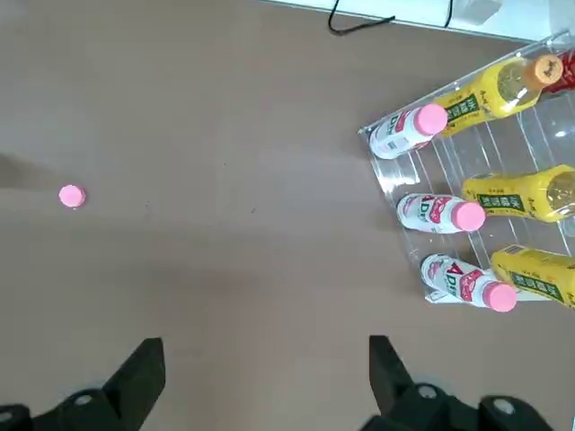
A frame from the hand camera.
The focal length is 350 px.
Q: Between the spot at (475, 301) and the cap at (73, 195), what's closest to the camera?
A: spot at (475, 301)
Q: Between the spot at (121, 266) and the spot at (543, 288), what's closest to the camera?
A: spot at (543, 288)
Q: Find out if the spot at (46, 44) is farther than 130 centimetres from the camera
Answer yes or no.
A: No
